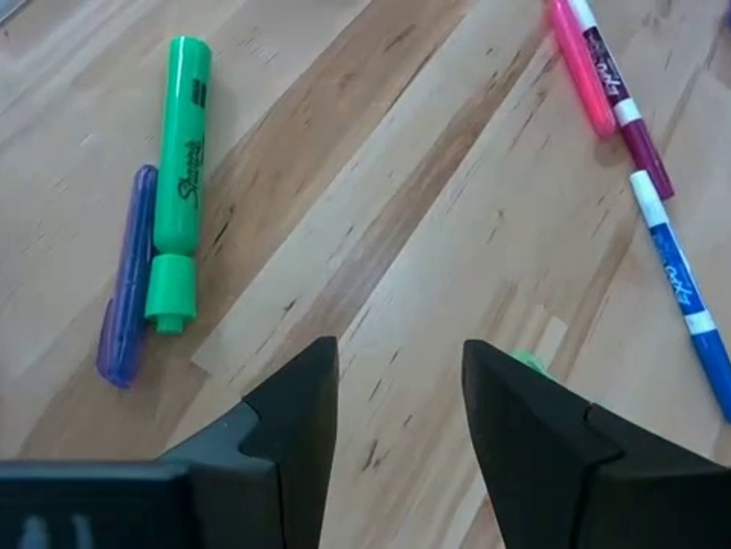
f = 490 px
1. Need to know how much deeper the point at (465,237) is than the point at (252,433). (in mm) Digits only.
173
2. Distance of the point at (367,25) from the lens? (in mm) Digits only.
255
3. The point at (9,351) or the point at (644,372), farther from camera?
point at (644,372)
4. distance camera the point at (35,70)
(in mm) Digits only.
206
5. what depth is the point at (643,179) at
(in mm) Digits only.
265
